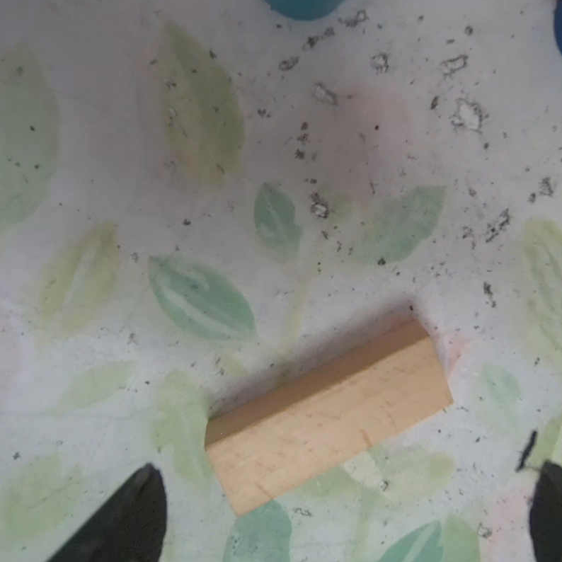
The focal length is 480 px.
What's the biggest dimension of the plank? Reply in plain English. 75 millimetres.
